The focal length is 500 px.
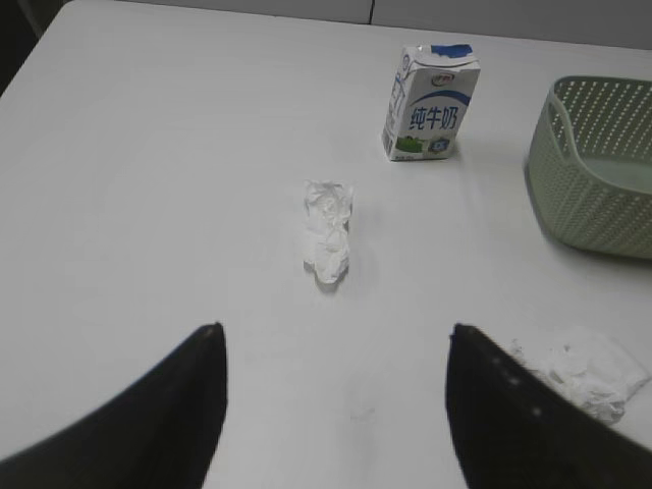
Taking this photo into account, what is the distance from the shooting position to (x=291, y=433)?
323mm

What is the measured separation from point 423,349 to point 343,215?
127mm

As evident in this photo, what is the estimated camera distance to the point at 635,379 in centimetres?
35.4

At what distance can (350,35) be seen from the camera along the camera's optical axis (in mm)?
647

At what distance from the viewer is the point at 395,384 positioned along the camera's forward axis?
35.0 centimetres

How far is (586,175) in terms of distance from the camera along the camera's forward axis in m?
0.387

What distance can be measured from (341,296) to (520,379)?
30.3cm

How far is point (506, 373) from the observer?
0.093 metres

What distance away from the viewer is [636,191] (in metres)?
0.372

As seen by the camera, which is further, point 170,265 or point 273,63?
point 273,63

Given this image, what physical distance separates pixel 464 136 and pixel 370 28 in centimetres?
22.7

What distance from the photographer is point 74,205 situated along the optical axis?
0.428 meters

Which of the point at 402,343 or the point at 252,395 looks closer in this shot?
the point at 252,395

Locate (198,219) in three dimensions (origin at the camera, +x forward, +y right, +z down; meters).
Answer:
(0.430, -0.110, -0.007)

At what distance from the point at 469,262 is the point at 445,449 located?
0.157 metres

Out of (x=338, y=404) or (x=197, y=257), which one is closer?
(x=338, y=404)

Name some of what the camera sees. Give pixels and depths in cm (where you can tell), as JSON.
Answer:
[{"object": "carton", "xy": [428, 103], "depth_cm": 45.4}, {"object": "larger tissue", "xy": [581, 369], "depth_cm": 35.9}, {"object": "smaller wad", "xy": [328, 230], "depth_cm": 41.0}, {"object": "basket", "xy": [595, 173]}]

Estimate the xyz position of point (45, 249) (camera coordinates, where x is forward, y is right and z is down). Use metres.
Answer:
(0.397, -0.220, 0.017)
